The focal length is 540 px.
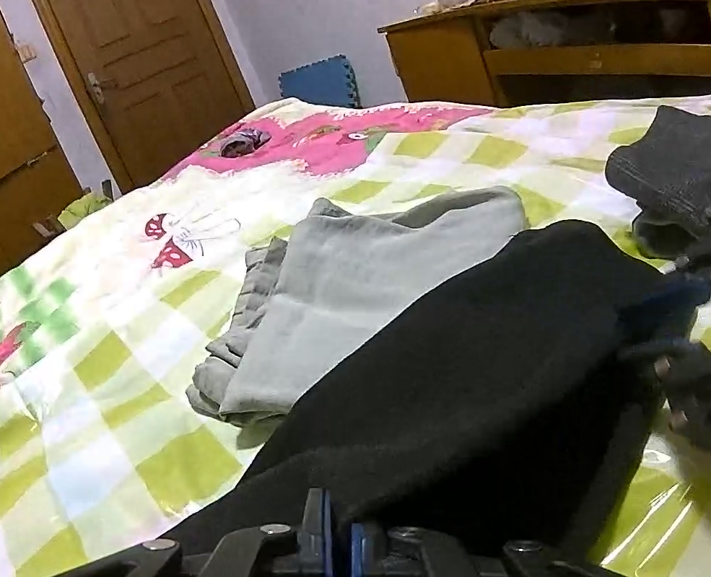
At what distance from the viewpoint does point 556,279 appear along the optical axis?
0.253 metres

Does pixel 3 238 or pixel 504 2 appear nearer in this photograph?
pixel 504 2

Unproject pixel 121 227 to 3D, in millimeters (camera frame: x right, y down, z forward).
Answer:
(-365, -106, 795)

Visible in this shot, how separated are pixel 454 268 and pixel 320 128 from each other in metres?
0.722

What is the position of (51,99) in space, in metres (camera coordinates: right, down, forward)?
(-1.457, -0.988, 2.239)

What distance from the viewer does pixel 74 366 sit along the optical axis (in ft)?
1.535

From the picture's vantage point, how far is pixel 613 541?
16.8 centimetres

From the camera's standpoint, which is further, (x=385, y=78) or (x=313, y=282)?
(x=385, y=78)

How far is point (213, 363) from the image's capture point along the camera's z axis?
34.1cm

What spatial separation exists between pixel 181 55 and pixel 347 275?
107.79 inches

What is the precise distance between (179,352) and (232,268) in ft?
0.376

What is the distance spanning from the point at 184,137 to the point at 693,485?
9.471 feet

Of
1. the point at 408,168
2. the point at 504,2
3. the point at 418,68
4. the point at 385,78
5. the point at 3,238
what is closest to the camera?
the point at 408,168

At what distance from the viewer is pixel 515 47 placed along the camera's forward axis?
1195mm

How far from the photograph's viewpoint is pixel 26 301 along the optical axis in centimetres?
75.2

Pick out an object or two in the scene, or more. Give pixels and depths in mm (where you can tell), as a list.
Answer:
- black pants (461, 368)
- pale grey-green folded garment (367, 282): 364 mm
- wooden desk (605, 51): 985 mm
- bed (56, 383): 455 mm

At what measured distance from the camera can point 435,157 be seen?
590 millimetres

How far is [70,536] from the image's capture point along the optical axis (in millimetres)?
263
